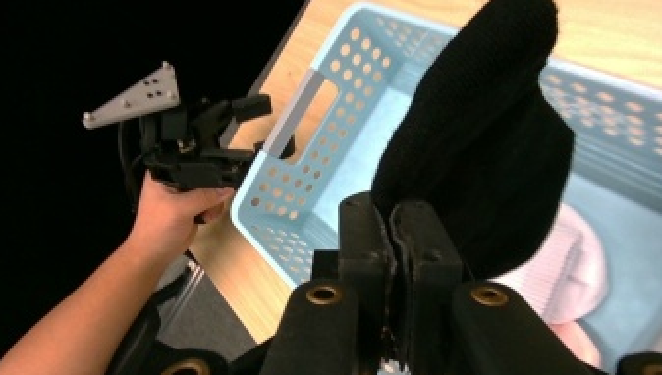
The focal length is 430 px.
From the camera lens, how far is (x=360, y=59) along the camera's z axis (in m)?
0.372

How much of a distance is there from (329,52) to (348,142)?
9.0 cm

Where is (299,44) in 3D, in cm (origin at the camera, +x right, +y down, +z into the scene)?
(-3.7, -16.9, 51.0)

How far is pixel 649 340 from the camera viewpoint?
0.209 metres

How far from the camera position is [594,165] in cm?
27.9

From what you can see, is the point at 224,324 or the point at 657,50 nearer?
the point at 657,50

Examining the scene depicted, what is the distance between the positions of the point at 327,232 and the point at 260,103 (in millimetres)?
157

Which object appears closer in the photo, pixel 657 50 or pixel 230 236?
pixel 657 50

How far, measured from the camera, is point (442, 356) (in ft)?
0.261

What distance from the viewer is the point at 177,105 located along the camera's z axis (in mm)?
368

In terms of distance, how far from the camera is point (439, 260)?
77 mm

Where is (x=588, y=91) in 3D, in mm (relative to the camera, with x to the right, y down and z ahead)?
(143, -53, 233)

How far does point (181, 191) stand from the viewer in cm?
41.0

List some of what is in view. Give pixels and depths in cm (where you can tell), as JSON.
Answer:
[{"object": "black sock", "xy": [480, 161]}, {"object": "light-blue perforated basket", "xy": [323, 175], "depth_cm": 40.8}]

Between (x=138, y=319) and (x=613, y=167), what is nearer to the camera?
(x=613, y=167)

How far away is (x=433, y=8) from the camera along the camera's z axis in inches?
15.94

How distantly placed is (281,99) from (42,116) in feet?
1.917

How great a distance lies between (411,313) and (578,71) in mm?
207
